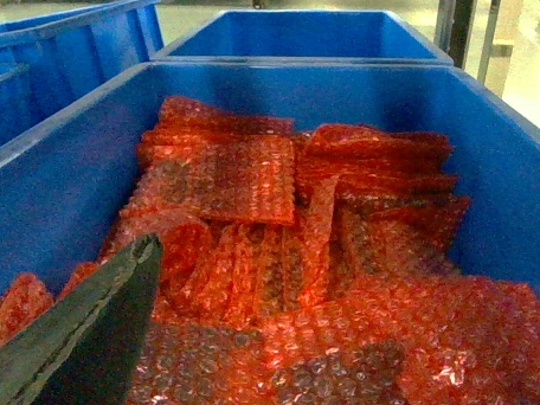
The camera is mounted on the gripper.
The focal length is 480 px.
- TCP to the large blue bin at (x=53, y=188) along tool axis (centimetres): 18.3
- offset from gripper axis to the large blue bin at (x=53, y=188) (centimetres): left: 18.4; down: 11.7
